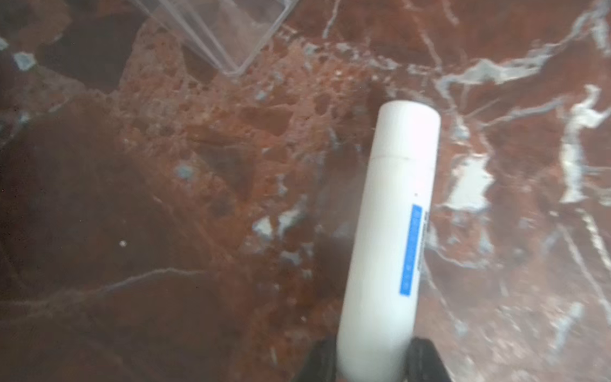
**Give me the range from the camera to the spot at (168, 180). Give it in cm. Answer in a sentence.**
The distance between the lens and the spot at (168, 180) is 12.5 cm.

**Camera-to-spot at (193, 186) range? Give it in cm. Answer in a sentence.**
The distance between the lens and the spot at (193, 186) is 12.5 cm.

**What's the as-the-crow-flies distance from the spot at (529, 376) to the spot at (75, 368)? Give it in cm. Answer in a sentence.**
The segment joining the spot at (529, 376) and the spot at (75, 368) has a length of 14.3 cm.

**Work out how far the spot at (515, 133) is from the camera's viewpoint. Give it in cm. Answer in a sentence.**
Seen from the camera, the spot at (515, 133) lies at a depth of 11.8 cm.

**Depth estimate for the spot at (500, 20), please. Give it in cm. Answer in a sentence.**
The z-distance from the camera to the spot at (500, 20) is 11.8 cm.

**Along the viewing direction, how far away is the spot at (75, 368)? Give it in cm. Tell me briefly.**
The spot at (75, 368) sits 12.7 cm from the camera.

**The spot at (193, 186) to the spot at (500, 20), how far? Give it in cm. Answer in a sentence.**
The spot at (193, 186) and the spot at (500, 20) sit about 12.0 cm from each other.

**Please determine how far apart the spot at (515, 133) and the spot at (369, 9) are. Give it in cm. Answer in a sentence.**
Going straight from the spot at (515, 133) to the spot at (369, 9) covers 6.7 cm.

